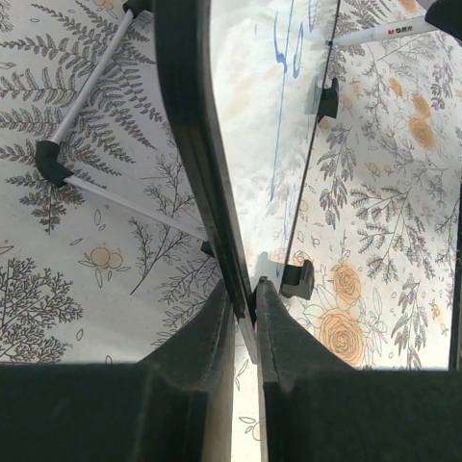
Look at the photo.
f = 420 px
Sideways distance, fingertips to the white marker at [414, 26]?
108 mm to the right
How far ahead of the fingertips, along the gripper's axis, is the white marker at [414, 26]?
approximately 199 mm
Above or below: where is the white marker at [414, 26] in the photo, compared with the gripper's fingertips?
above
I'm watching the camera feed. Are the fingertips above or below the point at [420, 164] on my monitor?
below
